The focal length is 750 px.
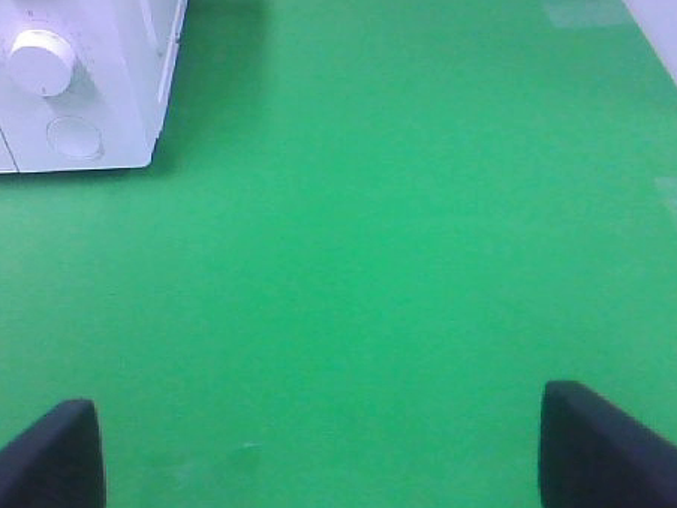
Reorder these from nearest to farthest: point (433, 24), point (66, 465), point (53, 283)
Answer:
point (66, 465) < point (53, 283) < point (433, 24)

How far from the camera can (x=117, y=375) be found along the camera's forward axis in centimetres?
41.7

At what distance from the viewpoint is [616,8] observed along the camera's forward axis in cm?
67.2

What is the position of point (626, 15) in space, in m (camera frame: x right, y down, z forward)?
(0.249, -0.207, 0.663)

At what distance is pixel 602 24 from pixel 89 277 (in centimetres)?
47.6

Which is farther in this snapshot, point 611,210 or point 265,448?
point 611,210

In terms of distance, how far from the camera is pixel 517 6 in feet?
2.211

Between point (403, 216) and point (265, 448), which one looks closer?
point (265, 448)

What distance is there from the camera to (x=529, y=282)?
461mm

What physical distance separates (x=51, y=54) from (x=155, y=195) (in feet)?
0.392

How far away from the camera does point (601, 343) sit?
0.431 m

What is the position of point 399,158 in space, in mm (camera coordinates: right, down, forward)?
(43, -69, 538)

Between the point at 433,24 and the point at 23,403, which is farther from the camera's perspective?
the point at 433,24

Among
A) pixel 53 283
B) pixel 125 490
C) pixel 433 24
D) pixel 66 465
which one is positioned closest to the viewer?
pixel 66 465

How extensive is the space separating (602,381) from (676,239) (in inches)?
4.99

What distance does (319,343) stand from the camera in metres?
0.430

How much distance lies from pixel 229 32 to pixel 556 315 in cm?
37.9

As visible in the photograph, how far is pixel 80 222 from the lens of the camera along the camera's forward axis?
0.497 m

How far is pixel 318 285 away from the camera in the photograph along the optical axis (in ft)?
1.507

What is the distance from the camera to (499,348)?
0.428 metres

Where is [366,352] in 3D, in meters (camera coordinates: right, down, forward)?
(0.016, 0.056, 0.426)

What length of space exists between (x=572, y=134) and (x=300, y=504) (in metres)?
0.340

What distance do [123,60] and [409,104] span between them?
22.5 cm
